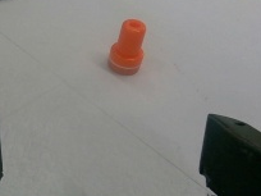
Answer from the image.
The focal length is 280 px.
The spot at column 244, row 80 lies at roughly 10 in from the camera.
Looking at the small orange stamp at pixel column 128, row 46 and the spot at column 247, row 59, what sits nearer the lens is the small orange stamp at pixel column 128, row 46.
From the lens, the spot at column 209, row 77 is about 10 in away.
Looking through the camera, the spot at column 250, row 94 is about 10 in away.
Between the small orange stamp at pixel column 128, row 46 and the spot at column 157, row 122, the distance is 2 in.
